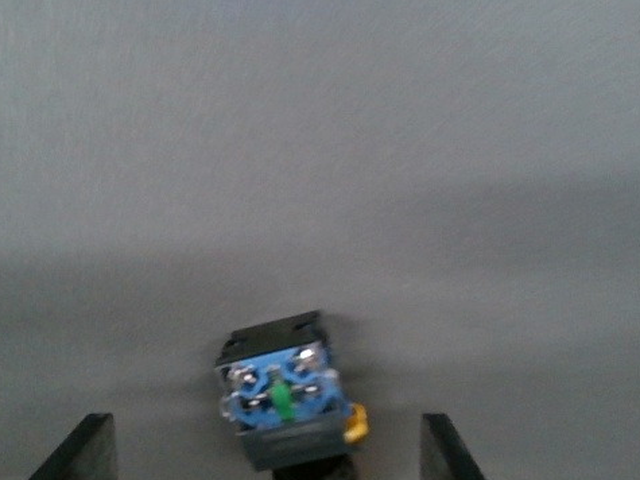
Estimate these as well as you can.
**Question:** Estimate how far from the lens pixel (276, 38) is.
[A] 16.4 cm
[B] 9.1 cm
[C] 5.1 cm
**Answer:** A

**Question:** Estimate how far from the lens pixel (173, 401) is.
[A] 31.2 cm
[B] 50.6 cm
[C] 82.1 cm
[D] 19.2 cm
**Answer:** D

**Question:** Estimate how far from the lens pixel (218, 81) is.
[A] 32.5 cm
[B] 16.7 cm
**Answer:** B

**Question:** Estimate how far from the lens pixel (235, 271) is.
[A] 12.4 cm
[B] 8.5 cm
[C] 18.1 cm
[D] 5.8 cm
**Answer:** C

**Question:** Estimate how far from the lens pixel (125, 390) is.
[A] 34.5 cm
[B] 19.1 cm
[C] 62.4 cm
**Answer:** B

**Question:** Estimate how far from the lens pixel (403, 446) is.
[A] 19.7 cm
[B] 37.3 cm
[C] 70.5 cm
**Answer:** A

